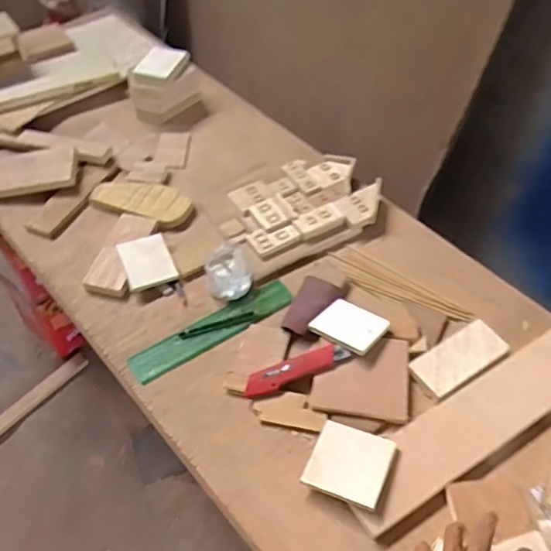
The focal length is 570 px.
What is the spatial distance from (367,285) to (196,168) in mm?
387

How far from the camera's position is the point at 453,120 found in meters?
1.084

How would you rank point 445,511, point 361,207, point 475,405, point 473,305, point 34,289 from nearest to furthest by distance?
point 445,511 < point 475,405 < point 473,305 < point 361,207 < point 34,289

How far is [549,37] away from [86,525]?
145.2 cm

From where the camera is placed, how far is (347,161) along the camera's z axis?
99.6cm

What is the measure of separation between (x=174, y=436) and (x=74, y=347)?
987 millimetres

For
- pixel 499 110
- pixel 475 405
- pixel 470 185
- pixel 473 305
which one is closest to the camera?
pixel 475 405

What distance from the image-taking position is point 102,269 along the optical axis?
0.868 metres

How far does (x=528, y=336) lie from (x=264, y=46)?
39.62 inches

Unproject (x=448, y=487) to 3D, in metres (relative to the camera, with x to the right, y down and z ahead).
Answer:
(0.202, 0.247, 0.671)

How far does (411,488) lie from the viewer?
26.22 inches

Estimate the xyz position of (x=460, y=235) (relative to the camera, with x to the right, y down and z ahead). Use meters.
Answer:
(0.423, -0.091, 1.314)

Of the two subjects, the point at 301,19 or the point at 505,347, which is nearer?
the point at 505,347

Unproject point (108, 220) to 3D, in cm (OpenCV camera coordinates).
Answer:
(-27.2, -8.9, 93.4)

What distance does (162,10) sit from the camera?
1.883 metres

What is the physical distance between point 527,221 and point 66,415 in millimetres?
1235

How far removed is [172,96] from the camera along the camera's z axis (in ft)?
3.554

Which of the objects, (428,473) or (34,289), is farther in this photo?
(34,289)

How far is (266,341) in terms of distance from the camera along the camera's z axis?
0.801 m

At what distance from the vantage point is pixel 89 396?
61.52 inches

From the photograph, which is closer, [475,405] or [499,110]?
[475,405]

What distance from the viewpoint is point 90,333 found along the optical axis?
81.9 centimetres

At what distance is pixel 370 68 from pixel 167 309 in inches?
28.73
